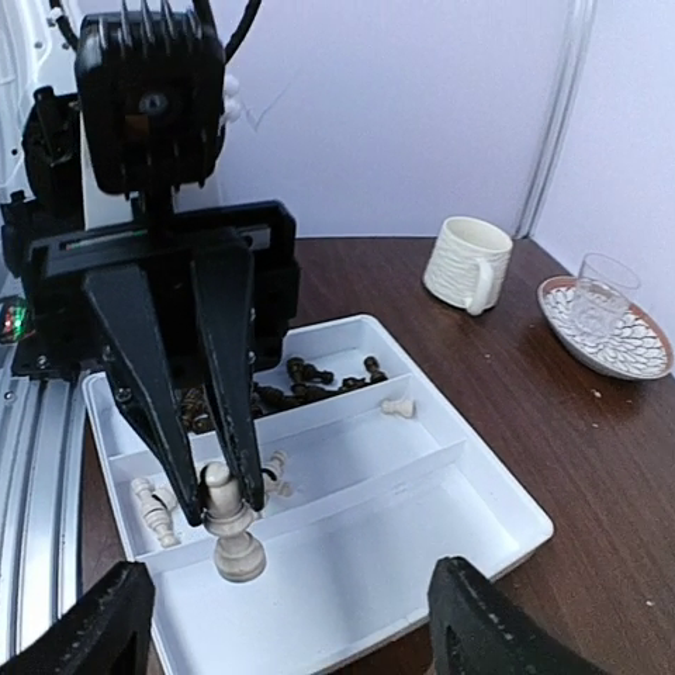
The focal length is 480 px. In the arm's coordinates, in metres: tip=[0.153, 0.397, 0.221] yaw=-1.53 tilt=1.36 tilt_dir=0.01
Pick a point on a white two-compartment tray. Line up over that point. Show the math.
White two-compartment tray: at (394, 492)
Spot straight below the gripper: below the image
Offset right in the image ≈ 0.101 m
Offset up in the image ≈ 0.166 m
Image right, in the arm's axes = (cos(yaw), sin(yaw)) = (cos(-1.53), sin(-1.53)) = (0.041, -0.999)
Image up, in the arm's axes = (-sin(yaw), cos(yaw)) = (0.999, 0.041)
Move = offset right * image right + offset up * image up = 0.101 * (0.041, -0.999) + 0.166 * (0.999, 0.041) = (0.170, -0.094) m
Goal = tip + move = (0.153, 0.397) + (0.170, -0.094) = (0.323, 0.303) m
Distance to move = sqrt(0.170^2 + (-0.094)^2) = 0.194 m
Lined up before the move (within 0.02 m)? 0.194 >= 0.02, so no
